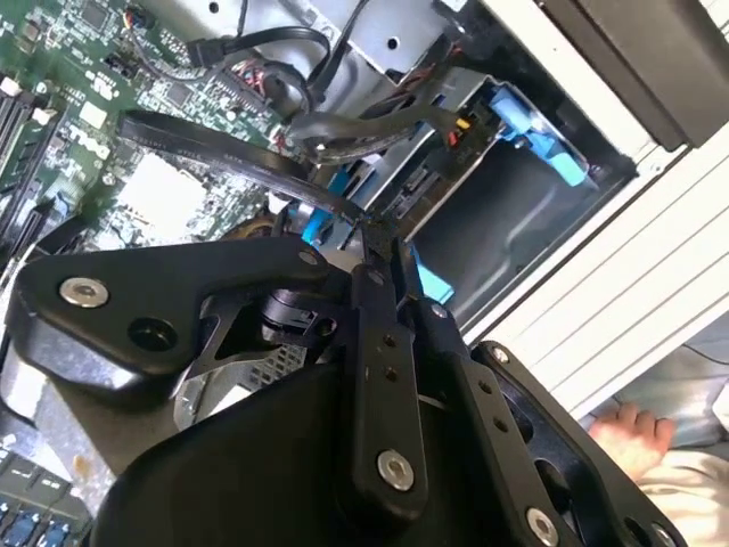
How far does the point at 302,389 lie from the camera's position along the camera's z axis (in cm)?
8.0

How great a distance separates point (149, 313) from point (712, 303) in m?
0.483

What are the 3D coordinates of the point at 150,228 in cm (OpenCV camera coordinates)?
(-15.2, -3.1, 32.1)

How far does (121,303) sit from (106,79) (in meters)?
0.270

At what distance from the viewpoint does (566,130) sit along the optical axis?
0.555ft

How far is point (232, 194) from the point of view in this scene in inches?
12.40

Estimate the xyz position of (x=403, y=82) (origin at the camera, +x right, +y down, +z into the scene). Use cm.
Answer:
(1.9, -9.0, 21.4)

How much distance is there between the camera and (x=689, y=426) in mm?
717

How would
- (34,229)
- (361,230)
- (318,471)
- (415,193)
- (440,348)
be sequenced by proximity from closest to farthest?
(318,471) < (440,348) < (361,230) < (415,193) < (34,229)

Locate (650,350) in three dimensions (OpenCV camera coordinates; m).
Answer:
(0.276, 0.075, 0.428)

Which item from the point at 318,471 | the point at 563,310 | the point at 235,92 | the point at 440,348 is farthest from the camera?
the point at 563,310

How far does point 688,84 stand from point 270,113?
0.224 meters

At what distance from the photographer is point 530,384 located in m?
0.108

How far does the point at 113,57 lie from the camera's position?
0.270 meters

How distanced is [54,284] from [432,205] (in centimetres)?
14.7

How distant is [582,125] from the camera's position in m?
0.167

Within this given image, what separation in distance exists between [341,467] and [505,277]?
159mm

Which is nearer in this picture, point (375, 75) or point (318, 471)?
point (318, 471)

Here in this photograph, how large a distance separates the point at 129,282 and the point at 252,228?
0.641 feet

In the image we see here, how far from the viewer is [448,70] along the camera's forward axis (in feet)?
0.682

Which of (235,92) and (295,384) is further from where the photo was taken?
(235,92)

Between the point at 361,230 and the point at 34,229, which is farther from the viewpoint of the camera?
the point at 34,229

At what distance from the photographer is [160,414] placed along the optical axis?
6.8cm
